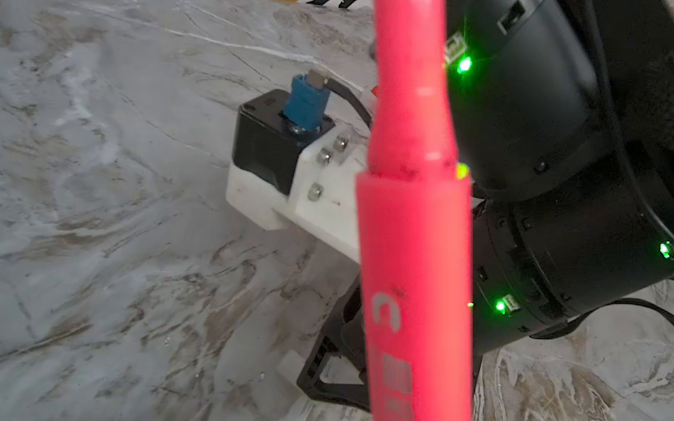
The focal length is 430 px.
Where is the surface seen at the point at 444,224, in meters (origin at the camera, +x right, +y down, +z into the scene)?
(0.013, 0.002, 0.050)

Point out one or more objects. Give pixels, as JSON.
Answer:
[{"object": "neon pink pen", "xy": [416, 287]}]

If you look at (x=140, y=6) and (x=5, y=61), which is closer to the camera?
(x=5, y=61)

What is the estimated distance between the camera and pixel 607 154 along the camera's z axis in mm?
121

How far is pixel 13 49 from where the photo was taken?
1.381ft

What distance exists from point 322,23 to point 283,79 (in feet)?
0.491

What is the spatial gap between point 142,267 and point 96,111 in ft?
0.484

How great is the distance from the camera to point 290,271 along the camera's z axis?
1.106 ft

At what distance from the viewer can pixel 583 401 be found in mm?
312

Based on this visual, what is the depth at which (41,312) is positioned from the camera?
0.930ft

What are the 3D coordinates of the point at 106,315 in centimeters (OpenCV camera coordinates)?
(-13.0, 6.0, 28.9)

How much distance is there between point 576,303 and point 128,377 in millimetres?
242

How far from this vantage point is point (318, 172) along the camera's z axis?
191 millimetres

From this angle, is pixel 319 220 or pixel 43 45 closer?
pixel 319 220

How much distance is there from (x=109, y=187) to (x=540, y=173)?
0.316 metres

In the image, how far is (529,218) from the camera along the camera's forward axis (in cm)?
14.1

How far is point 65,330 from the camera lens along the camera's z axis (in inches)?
10.96
